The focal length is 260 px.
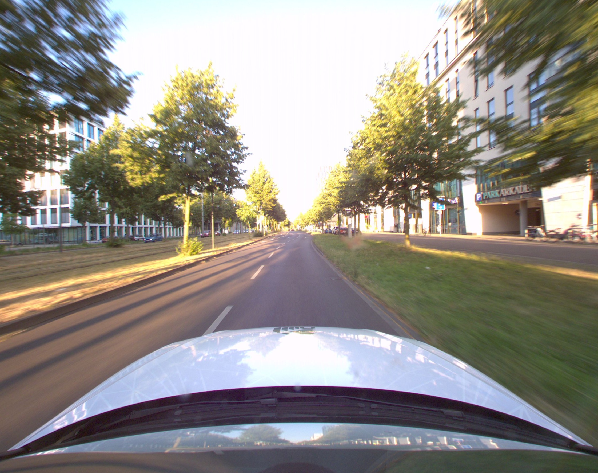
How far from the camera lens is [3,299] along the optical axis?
5227 mm

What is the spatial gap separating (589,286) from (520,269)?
2066 mm

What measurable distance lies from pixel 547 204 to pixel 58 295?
28.1m

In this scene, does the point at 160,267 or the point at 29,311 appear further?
the point at 160,267

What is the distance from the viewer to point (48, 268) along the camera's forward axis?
1047cm

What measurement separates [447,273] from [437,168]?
286 inches

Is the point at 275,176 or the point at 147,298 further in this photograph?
the point at 275,176

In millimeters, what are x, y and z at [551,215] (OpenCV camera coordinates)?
(18619, -1546, 19764)

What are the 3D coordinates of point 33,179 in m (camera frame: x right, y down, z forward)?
(-26.89, -5.73, 25.10)

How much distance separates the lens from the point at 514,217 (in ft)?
93.0

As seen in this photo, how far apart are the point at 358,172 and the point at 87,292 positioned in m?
13.1

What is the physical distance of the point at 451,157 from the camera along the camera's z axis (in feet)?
41.5

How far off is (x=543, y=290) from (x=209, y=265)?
34.9 feet

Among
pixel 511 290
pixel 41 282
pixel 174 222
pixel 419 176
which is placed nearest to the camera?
pixel 511 290

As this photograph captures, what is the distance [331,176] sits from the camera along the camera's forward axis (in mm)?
31996

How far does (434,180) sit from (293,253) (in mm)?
8810

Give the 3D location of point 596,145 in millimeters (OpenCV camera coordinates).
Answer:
(4331, -1315, 3886)

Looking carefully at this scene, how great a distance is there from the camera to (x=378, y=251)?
47.3ft

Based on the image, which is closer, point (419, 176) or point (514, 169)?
point (514, 169)

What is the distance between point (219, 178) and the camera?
44.9 feet

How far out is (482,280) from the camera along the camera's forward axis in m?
6.41

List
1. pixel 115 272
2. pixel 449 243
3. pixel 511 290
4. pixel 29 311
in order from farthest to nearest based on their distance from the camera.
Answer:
pixel 449 243
pixel 115 272
pixel 511 290
pixel 29 311

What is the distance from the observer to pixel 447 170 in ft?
37.9
